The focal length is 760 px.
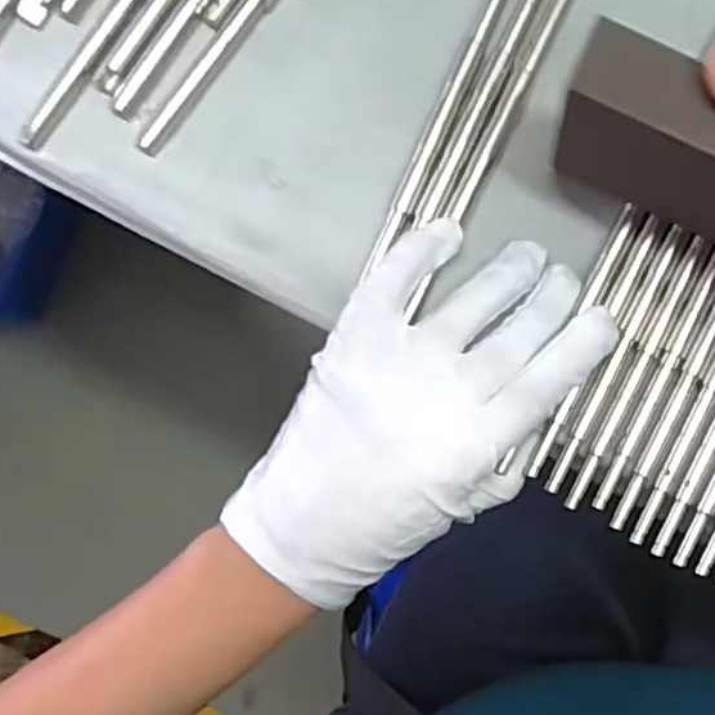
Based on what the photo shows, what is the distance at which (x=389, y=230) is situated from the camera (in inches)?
12.16

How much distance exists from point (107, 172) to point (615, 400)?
0.215m

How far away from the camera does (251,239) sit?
322 mm

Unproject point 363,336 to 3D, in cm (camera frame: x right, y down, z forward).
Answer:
(0.4, -0.6, 28.3)

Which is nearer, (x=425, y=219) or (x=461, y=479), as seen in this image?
(x=461, y=479)

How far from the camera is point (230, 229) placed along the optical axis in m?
0.323

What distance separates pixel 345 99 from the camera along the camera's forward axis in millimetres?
324

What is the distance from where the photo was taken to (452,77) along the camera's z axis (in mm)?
313

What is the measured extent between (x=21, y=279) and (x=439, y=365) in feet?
2.903

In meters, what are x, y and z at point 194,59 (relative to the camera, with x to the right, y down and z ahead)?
(-0.058, -0.112, 0.328)

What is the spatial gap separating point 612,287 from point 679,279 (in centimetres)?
2.8

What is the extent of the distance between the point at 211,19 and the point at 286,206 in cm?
7.4

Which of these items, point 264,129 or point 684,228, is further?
point 264,129

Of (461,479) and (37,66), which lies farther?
(37,66)

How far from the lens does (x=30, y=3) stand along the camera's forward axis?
33.4 centimetres

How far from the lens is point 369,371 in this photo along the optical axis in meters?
0.278

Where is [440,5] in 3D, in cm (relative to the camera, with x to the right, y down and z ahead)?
(3.6, -13.8, 32.1)

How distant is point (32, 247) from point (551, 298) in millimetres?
885

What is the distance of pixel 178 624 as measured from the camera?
0.933 feet

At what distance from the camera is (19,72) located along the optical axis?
1.101 feet

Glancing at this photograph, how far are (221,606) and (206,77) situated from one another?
0.665 feet
